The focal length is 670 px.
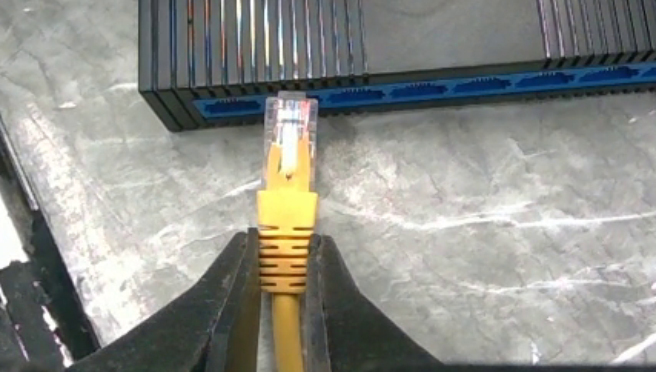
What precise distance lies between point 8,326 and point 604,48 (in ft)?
0.500

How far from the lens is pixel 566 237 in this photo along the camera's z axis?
0.161 m

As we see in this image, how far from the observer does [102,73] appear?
176 mm

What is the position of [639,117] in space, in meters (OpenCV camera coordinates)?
(0.077, -0.017, 0.166)

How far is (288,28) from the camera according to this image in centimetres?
14.7

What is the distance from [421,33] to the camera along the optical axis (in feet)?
0.474

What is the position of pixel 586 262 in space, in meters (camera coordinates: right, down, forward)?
(0.061, 0.018, 0.159)

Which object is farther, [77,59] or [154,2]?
[77,59]

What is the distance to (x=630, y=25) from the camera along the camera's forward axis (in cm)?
14.3

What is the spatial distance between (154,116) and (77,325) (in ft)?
0.182

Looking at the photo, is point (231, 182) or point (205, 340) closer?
point (205, 340)

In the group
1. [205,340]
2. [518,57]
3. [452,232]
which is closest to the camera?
[205,340]

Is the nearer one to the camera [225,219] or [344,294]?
[344,294]

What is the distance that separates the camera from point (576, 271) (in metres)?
0.159

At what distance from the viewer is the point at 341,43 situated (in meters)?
0.145

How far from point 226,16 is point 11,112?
7.0 cm

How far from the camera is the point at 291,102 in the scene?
0.147 m

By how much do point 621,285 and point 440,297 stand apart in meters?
0.042

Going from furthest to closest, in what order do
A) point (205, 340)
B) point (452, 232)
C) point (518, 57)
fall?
point (452, 232), point (518, 57), point (205, 340)

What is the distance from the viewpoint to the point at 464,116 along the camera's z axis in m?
0.168

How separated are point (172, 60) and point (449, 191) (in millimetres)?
73

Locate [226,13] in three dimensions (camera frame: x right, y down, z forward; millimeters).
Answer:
(-23, -39, 148)

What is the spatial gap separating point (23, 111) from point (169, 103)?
50mm
